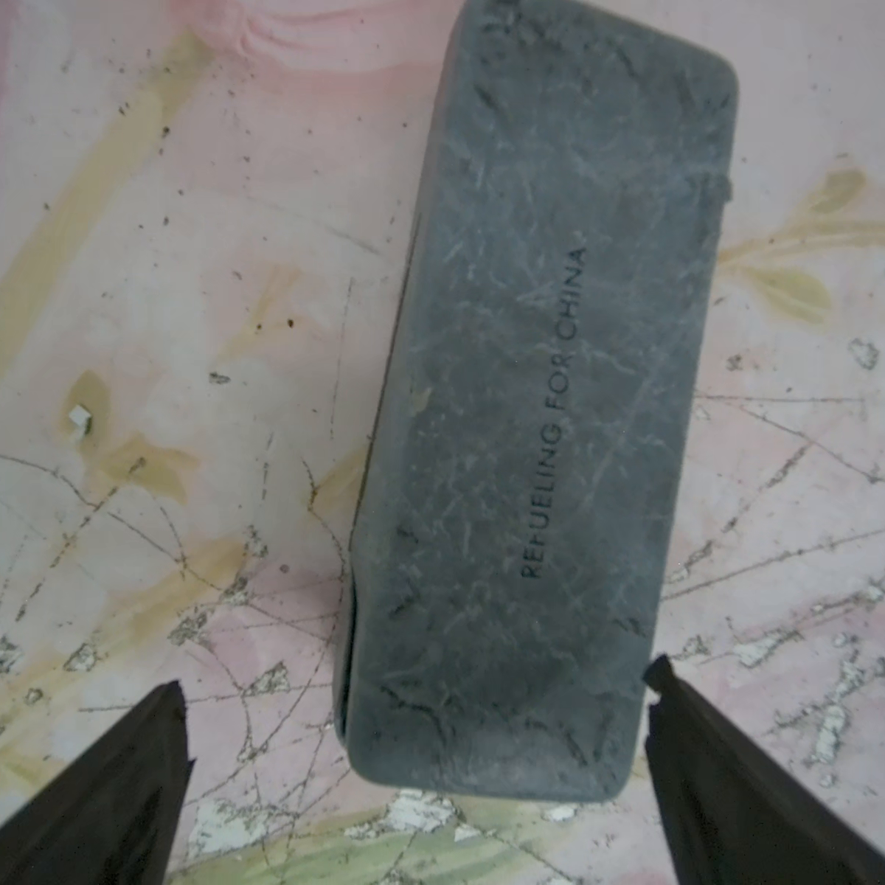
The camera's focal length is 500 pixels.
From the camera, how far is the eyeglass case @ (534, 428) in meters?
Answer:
0.105 metres.
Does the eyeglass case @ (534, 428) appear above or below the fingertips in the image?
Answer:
Above.
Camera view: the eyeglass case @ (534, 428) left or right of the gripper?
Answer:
Right.
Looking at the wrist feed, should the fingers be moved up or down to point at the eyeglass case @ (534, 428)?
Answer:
Up.
